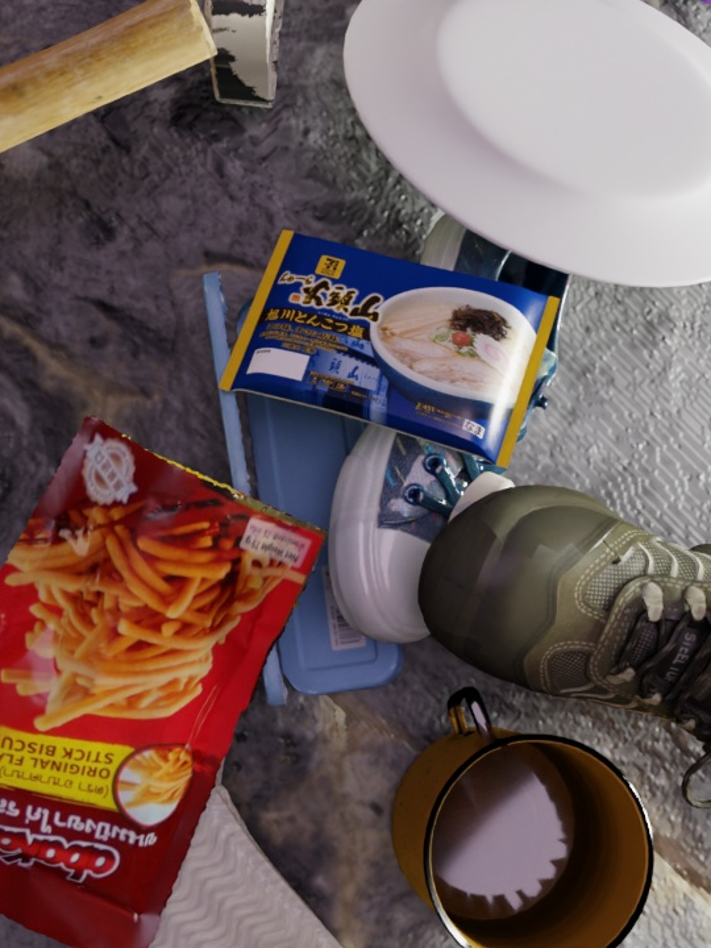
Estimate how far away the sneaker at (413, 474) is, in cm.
58.5
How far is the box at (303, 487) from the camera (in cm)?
58.6
